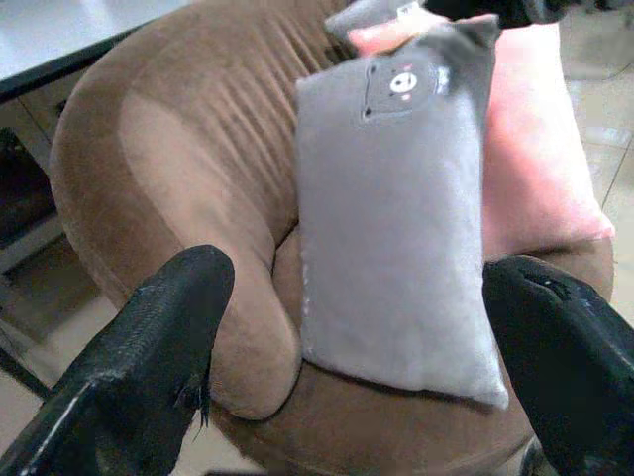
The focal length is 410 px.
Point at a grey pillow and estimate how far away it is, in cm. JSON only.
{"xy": [390, 126], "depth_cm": 44.4}
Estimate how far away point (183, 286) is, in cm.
7.6
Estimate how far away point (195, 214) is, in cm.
45.7
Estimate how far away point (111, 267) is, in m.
0.388
